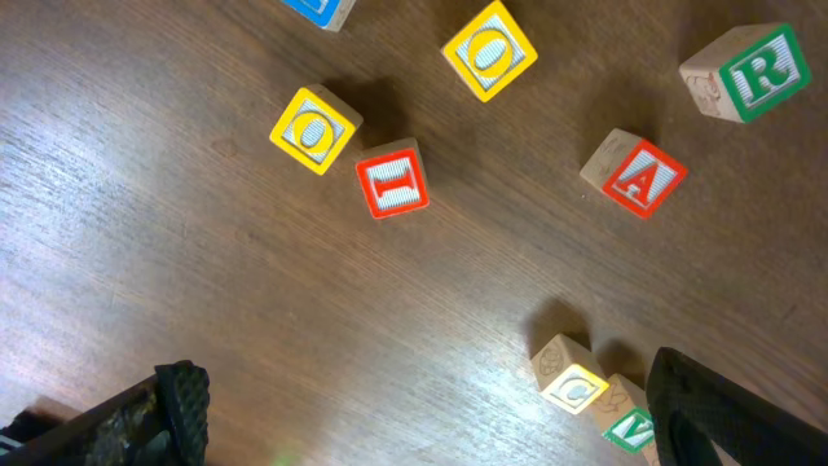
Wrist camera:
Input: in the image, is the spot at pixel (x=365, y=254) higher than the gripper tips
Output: Yes
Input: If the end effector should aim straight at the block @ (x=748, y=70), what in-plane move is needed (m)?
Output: Right: 0.144m and up: 0.057m
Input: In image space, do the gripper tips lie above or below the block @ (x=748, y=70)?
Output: Below
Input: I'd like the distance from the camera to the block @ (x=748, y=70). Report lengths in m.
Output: Around 0.179m
